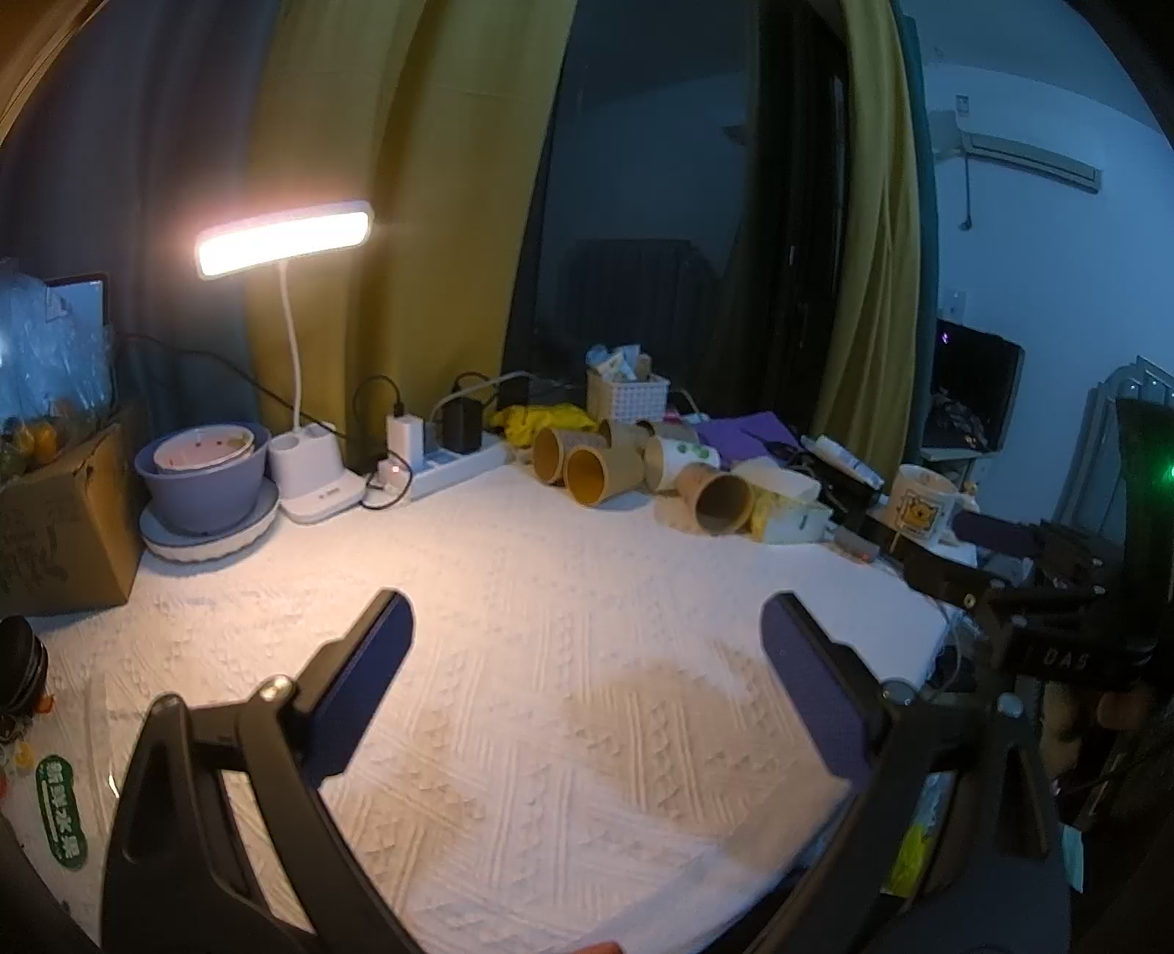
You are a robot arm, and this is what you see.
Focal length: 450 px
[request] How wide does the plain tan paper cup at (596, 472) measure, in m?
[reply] Close to 0.059 m.
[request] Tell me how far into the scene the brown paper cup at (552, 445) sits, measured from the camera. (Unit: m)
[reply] About 0.570 m.
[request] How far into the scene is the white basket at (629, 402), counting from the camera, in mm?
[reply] Approximately 637 mm.
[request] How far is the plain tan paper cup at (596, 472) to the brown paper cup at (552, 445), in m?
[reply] Around 0.072 m.
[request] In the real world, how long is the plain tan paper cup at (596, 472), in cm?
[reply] close to 9.6 cm
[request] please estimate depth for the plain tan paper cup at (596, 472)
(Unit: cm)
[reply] Maybe 53.9 cm.
